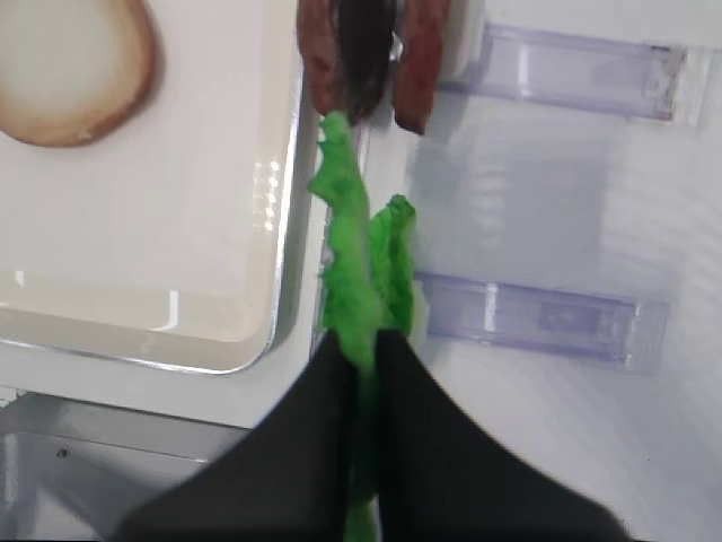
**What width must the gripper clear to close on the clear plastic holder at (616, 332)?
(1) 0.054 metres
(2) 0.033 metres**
(2)

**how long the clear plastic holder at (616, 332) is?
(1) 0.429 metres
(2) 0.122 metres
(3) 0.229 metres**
(2)

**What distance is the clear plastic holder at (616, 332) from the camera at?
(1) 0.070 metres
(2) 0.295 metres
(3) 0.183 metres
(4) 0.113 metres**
(2)

